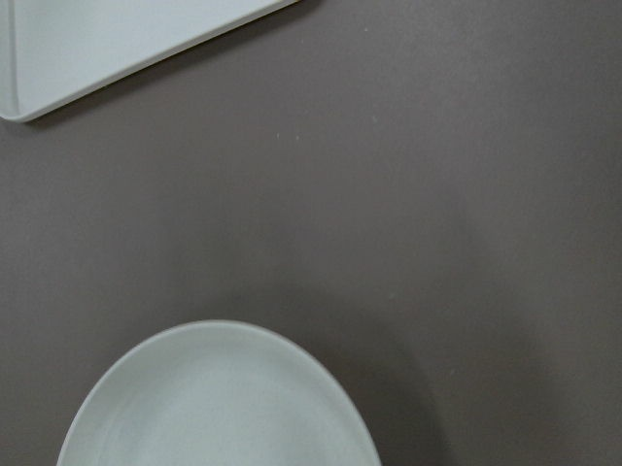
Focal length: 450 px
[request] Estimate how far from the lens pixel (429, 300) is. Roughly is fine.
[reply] 0.25 m
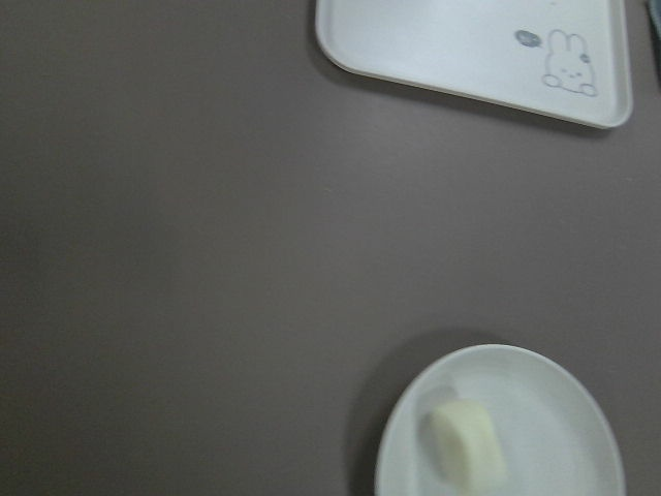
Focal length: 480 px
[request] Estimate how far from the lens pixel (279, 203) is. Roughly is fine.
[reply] 0.36 m
